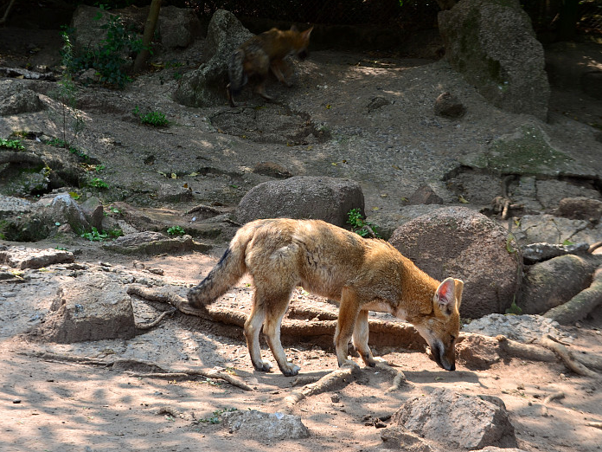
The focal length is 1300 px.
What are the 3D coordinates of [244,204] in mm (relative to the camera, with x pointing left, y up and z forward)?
(889, 333, 20364)

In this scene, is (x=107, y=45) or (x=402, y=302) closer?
(x=402, y=302)

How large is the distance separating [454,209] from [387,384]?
15.3ft

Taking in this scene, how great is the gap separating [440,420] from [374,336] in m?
5.79

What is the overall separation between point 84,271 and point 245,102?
1802 centimetres

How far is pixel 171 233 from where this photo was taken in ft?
61.3

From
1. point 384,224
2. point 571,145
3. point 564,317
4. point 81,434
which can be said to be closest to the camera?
point 81,434

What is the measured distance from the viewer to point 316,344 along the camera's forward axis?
14258 millimetres

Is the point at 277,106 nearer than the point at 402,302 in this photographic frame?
No

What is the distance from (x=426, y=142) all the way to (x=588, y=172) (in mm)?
4362

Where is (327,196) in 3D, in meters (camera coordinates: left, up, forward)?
(-0.40, 0.44, 19.81)

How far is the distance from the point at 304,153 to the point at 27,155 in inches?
312

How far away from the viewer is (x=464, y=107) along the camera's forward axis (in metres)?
29.9

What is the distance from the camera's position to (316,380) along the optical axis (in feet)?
37.2

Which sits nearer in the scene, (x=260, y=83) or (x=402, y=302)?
(x=402, y=302)

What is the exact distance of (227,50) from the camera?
32568 millimetres

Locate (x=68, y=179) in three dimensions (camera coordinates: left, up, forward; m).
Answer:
(3.98, 0.79, 22.27)

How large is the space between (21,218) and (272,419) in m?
9.17

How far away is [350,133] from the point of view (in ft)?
95.3

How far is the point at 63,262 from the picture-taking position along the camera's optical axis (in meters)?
14.7

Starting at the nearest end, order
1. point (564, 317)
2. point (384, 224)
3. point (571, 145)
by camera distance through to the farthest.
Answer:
point (564, 317) → point (384, 224) → point (571, 145)

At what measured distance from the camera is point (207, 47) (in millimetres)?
34134

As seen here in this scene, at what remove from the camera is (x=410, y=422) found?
348 inches
